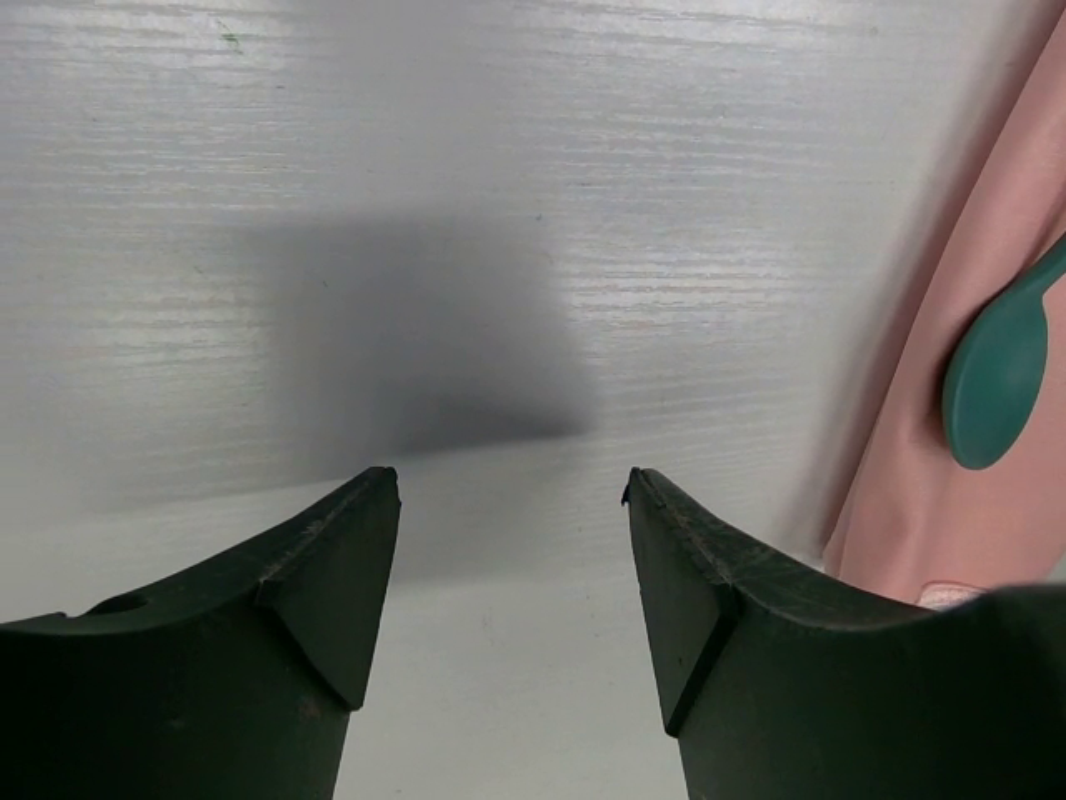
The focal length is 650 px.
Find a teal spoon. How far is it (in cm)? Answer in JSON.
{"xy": [993, 379], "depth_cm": 16.5}
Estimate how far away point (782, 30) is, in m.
0.127
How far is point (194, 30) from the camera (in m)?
0.107
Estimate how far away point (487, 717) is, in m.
0.212
